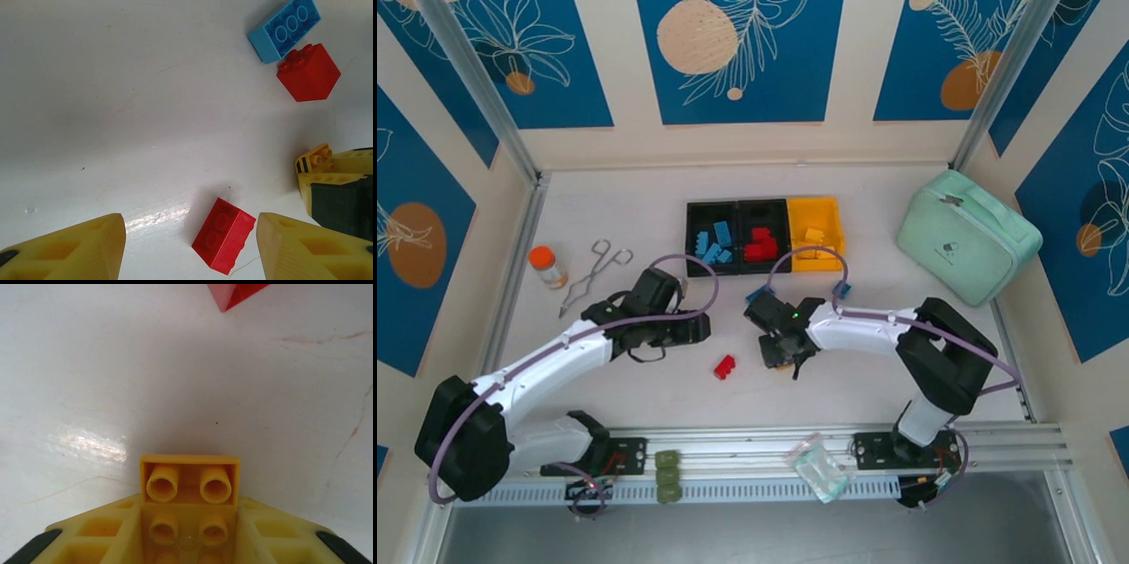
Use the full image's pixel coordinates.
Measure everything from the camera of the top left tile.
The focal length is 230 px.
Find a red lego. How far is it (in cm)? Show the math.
Pixel: (224, 236)
Edge pixels: (207, 265), (238, 208)
Apparent size = √((238 - 207)² + (265 - 208)²) = 65 px
Actual size ≈ 4.7 cm
Distance = focal length × actual size / apparent size = 230 × 4.7 / 65 = 16.6 cm
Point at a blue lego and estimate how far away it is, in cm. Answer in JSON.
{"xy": [286, 29], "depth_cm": 19.2}
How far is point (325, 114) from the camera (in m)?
0.251
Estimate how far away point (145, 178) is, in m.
0.173
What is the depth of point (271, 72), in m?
0.216
